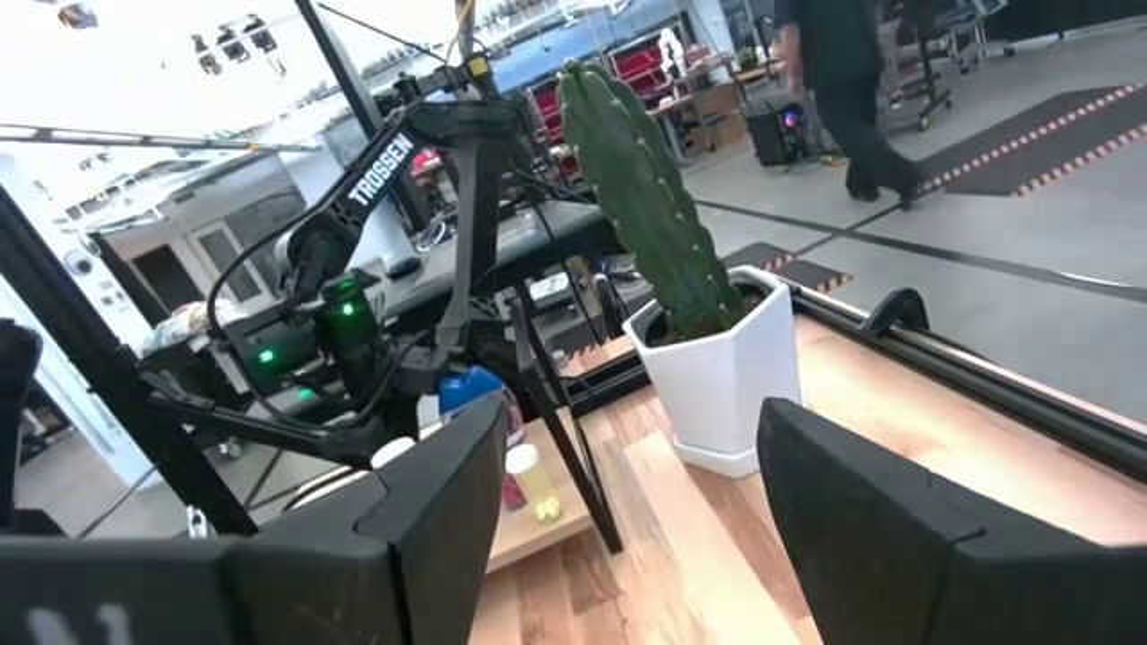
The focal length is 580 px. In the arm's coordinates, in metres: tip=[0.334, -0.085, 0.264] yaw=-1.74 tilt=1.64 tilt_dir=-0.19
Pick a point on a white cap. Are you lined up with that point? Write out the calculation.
White cap: at (524, 457)
Going straight down, the gripper lands: below the image
Error right in the image: about -0.116 m
Error up in the image: about 0.304 m
Image right, in the arm's axes = (cos(yaw), sin(yaw)) = (cos(-1.74), sin(-1.74)) = (-0.168, -0.986)
Image up, in the arm's axes = (-sin(yaw), cos(yaw)) = (0.986, -0.168)
Move = error right * image right + error up * image up = -0.116 * (-0.168, -0.986) + 0.304 * (0.986, -0.168) = (0.319, 0.063) m
Goal = tip + move = (0.334, -0.085) + (0.319, 0.063) = (0.653, -0.022) m
Length of the move = sqrt(0.319^2 + 0.063^2) = 0.325 m
Lined up (within 0.02 m)? 0.325 >= 0.02, so no
